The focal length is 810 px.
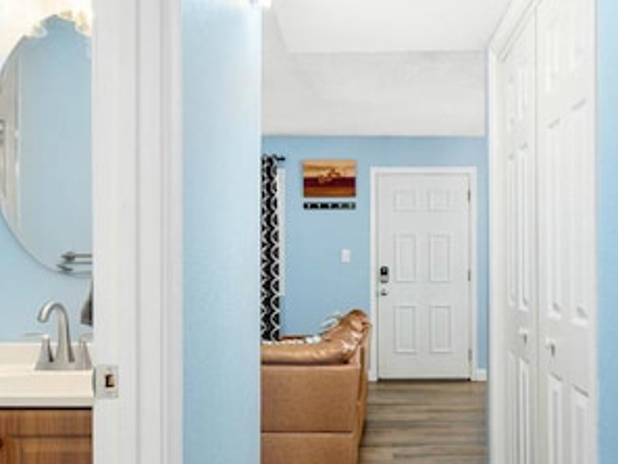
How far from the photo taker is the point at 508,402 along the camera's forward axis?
3.32 meters

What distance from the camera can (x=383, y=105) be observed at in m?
6.42

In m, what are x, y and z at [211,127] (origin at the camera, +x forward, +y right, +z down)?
(1.87, -0.21, -0.23)

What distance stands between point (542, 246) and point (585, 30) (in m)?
0.79

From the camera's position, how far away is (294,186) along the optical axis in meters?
8.12

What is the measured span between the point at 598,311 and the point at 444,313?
244 inches

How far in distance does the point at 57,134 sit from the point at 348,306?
18.6ft

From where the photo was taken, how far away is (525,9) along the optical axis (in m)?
2.98

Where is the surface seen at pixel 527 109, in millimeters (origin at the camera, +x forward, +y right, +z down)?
(2923, 797, -445)

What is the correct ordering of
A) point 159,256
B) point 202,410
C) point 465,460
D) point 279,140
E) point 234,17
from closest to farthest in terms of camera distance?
point 159,256 < point 202,410 < point 234,17 < point 465,460 < point 279,140

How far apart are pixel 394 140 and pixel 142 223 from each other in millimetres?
6844

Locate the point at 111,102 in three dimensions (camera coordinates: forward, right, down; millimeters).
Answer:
(1433, -329, -214)

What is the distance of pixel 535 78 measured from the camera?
2.80 meters

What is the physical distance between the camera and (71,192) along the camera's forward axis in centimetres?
254

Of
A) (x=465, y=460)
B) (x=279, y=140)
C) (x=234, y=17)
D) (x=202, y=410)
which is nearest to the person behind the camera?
(x=202, y=410)

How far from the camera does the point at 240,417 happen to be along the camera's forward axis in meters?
2.24

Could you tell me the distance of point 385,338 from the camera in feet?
26.1

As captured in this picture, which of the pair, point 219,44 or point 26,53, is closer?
point 219,44

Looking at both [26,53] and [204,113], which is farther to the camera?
[26,53]

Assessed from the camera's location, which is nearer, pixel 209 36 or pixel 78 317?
pixel 209 36

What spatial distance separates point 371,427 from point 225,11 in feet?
13.6

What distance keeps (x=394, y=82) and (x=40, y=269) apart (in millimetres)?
3482

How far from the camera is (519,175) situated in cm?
311
